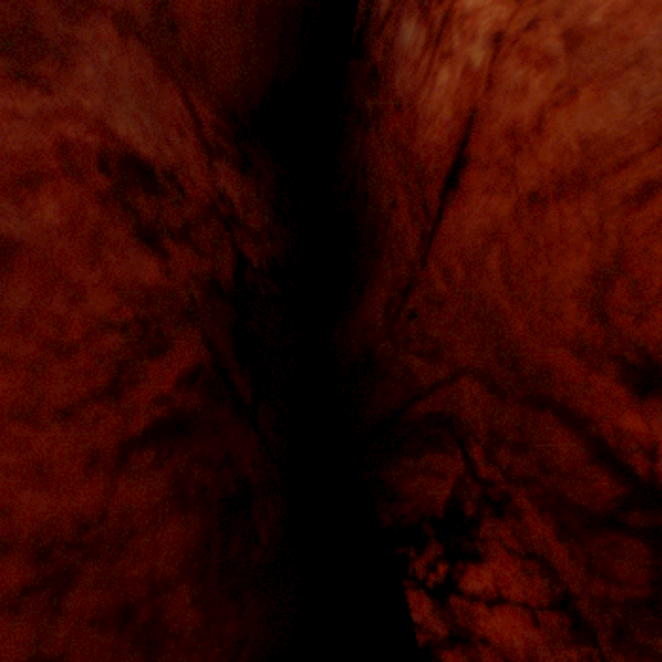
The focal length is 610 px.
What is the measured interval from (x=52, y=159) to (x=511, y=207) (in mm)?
2534

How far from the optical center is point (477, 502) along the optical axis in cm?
421

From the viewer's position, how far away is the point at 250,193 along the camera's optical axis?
437cm

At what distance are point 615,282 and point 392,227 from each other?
2.21 m

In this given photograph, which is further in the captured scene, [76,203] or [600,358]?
[600,358]

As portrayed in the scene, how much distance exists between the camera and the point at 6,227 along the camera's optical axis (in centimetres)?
262

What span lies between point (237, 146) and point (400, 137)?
1.42 metres

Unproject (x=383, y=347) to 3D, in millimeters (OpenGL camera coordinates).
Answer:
(425, -152, -5124)

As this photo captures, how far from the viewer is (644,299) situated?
3.08 m

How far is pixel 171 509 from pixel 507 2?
11.3 feet

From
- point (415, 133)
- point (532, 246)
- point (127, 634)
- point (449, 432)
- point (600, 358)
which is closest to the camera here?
point (127, 634)

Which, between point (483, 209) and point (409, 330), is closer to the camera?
point (483, 209)

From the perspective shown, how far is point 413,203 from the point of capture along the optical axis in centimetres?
486

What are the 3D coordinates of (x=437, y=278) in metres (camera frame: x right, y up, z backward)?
(0.79, 0.37, -4.62)

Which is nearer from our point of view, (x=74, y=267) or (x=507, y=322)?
(x=74, y=267)

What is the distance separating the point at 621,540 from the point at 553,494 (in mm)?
461

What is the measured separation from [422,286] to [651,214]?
6.41ft

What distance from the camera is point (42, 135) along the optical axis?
275cm

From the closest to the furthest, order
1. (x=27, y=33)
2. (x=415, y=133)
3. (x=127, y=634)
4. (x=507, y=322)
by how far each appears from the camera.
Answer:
(x=27, y=33) < (x=127, y=634) < (x=507, y=322) < (x=415, y=133)

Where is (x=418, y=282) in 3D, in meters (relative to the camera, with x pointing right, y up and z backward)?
(0.67, 0.36, -4.81)

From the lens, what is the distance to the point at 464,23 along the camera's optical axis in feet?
12.9

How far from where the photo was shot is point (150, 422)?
320 centimetres

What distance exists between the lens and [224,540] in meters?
3.69
